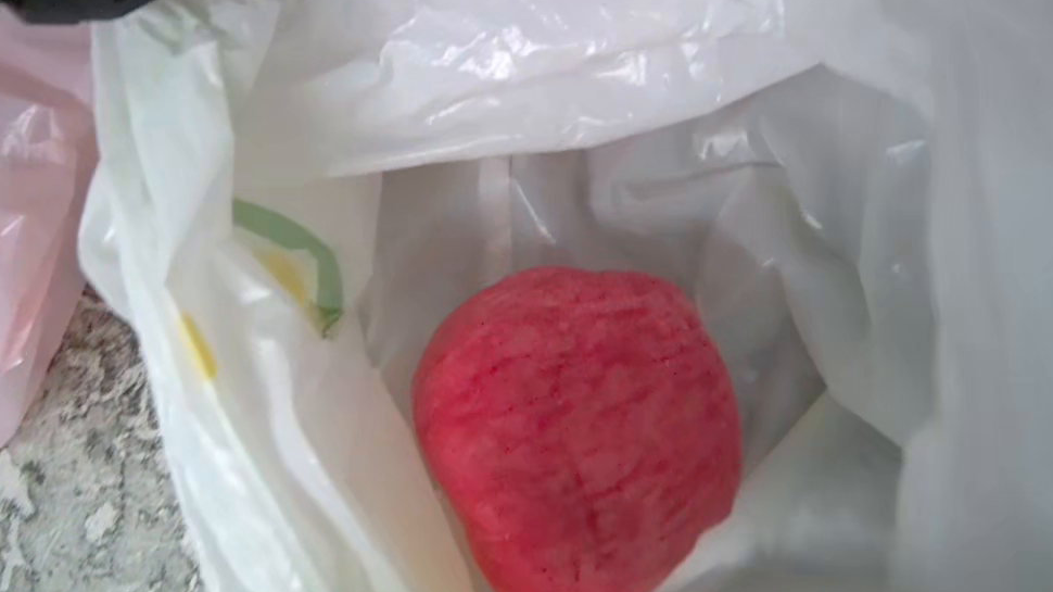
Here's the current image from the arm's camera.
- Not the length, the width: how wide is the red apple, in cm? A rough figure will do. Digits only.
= 7
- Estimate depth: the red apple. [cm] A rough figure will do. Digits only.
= 15
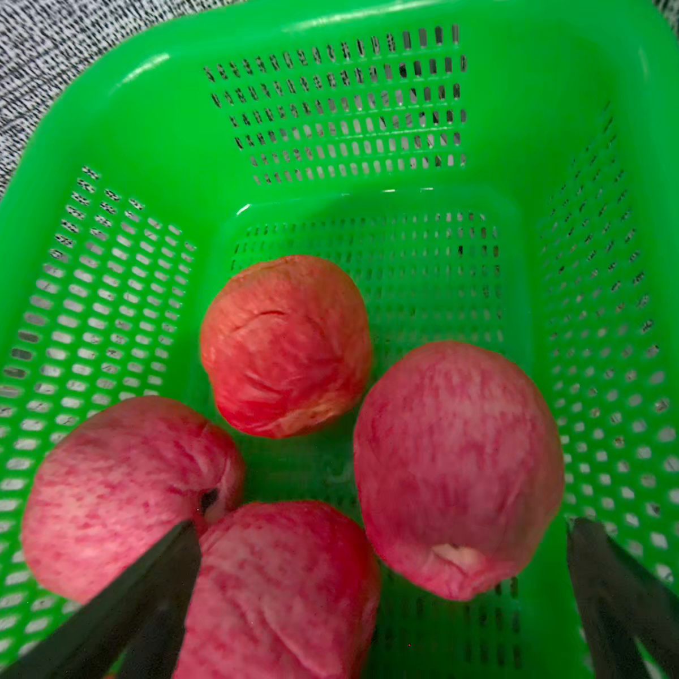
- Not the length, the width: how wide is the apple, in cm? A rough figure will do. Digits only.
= 7
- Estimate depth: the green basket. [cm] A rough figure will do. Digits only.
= 20
